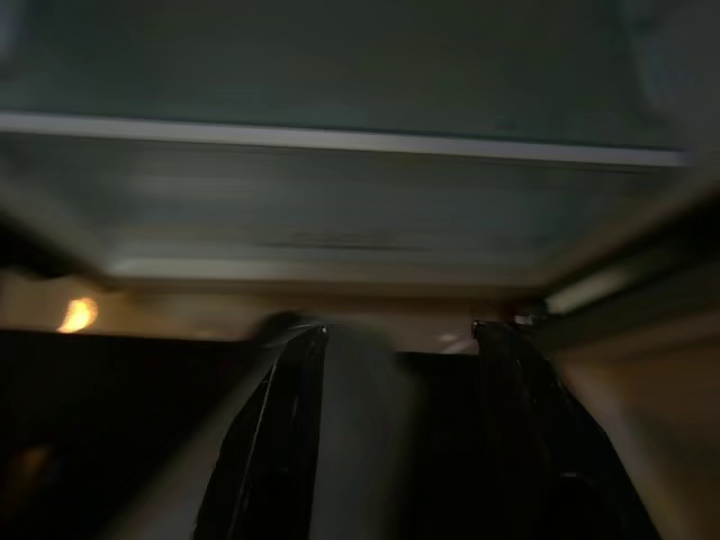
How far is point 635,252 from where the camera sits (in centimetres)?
35.9

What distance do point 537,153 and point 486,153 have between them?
3.0 centimetres

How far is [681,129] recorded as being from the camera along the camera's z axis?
0.28 meters

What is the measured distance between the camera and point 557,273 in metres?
0.45

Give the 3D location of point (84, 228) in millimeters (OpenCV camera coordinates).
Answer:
(-260, -34, 428)

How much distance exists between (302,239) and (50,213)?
21.6 centimetres

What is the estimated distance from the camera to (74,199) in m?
0.38

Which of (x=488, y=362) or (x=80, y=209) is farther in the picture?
(x=80, y=209)

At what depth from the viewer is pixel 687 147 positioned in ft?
0.91

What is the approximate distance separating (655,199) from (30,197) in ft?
1.54

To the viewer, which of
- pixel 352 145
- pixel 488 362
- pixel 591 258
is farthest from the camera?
pixel 591 258

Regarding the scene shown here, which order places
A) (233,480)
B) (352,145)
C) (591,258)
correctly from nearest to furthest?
(233,480) → (352,145) → (591,258)

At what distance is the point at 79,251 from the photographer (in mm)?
431

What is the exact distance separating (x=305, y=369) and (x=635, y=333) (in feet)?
1.09

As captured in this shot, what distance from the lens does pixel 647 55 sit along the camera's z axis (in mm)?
311

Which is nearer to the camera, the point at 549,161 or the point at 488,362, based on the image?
the point at 488,362

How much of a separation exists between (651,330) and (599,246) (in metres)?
0.09

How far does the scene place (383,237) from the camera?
43.2cm

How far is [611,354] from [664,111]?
194 millimetres

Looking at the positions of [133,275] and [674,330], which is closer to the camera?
[674,330]

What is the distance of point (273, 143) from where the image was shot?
260mm

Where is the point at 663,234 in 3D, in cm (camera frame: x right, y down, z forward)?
(21.6, -2.2, 32.4)

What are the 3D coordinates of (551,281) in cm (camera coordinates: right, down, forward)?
(19.6, 1.7, 46.6)
